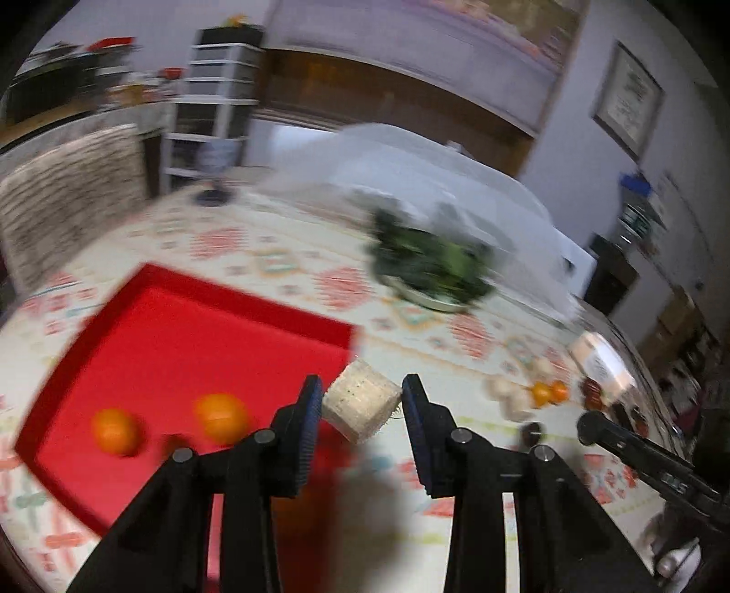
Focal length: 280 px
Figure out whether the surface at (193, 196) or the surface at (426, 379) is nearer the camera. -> The surface at (426, 379).
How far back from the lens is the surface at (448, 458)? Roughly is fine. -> 71 mm.
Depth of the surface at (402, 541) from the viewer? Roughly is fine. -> 150 mm.
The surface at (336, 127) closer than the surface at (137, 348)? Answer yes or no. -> No.
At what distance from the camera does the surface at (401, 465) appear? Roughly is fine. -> 200 mm.
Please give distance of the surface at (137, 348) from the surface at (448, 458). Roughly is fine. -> 252 mm.
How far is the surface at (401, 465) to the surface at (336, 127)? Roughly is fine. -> 1525 mm.
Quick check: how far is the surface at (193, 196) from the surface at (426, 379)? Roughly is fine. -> 486 mm.
